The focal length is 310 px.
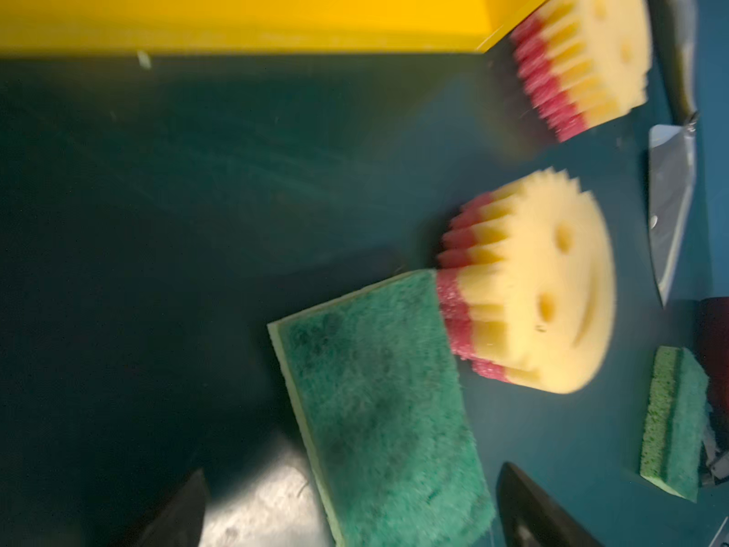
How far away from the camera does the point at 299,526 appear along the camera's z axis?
112mm

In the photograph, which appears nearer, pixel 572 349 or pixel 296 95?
pixel 296 95

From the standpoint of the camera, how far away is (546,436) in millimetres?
200

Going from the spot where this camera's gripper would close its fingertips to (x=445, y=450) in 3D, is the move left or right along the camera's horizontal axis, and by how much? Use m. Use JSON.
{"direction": "right", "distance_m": 0.039}

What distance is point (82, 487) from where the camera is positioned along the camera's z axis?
80 mm

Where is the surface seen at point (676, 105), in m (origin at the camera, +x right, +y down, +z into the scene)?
(0.289, -0.144, 0.314)

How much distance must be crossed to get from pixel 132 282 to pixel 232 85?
0.074 m

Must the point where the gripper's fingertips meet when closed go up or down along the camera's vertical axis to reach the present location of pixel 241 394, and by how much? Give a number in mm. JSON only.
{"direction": "up", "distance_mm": 18}

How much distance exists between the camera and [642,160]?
0.309 m

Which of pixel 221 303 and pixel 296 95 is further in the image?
pixel 296 95

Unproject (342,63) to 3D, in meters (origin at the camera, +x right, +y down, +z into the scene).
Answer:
(-0.010, -0.085, 0.142)

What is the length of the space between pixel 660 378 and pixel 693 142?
20.6 centimetres

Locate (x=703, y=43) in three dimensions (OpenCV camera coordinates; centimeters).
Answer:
(43.3, -27.3, 44.3)

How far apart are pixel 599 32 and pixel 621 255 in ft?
0.543

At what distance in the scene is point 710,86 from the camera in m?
0.440

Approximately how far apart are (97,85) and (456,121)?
0.157m

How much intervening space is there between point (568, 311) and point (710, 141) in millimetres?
486

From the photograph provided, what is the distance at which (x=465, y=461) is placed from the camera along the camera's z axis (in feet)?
0.431

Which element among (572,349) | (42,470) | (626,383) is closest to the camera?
(42,470)

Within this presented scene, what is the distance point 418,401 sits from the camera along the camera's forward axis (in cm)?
12.2

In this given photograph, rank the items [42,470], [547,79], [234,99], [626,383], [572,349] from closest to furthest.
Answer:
[42,470] < [234,99] < [572,349] < [547,79] < [626,383]

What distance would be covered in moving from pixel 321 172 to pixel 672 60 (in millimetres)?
378

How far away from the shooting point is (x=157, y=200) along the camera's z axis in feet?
0.326

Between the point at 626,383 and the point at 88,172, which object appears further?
the point at 626,383

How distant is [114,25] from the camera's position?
0.298ft

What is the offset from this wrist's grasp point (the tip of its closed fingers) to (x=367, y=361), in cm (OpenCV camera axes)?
(0.6, -2.8, 2.3)

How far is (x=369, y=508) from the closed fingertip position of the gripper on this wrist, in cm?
2.8
